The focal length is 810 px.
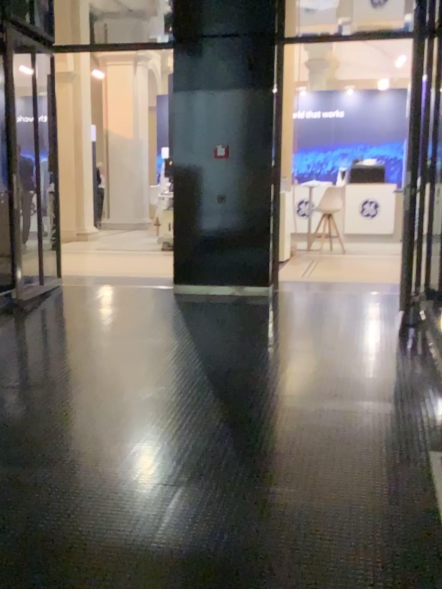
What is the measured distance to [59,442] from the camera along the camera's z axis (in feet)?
14.2

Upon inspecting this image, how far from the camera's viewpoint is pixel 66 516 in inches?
138

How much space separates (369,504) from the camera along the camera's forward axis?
12.0 feet

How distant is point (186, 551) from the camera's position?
126 inches

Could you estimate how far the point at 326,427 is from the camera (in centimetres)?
460

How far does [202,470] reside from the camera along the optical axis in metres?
4.00

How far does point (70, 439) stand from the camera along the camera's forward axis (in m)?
4.38

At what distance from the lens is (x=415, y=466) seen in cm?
406
